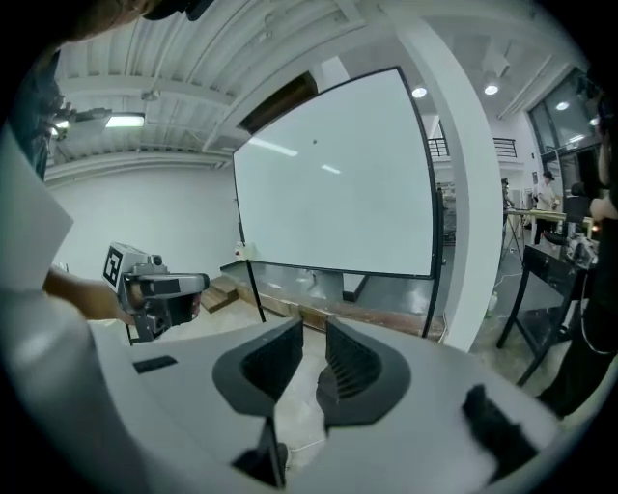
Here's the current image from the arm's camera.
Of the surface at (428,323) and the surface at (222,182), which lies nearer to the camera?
The surface at (428,323)
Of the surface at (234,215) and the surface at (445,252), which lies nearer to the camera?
The surface at (445,252)
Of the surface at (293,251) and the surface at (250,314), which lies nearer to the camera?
The surface at (293,251)
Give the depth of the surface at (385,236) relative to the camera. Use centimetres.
54 cm
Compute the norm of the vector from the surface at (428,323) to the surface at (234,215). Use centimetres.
351 cm
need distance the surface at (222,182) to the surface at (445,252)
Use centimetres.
470 cm
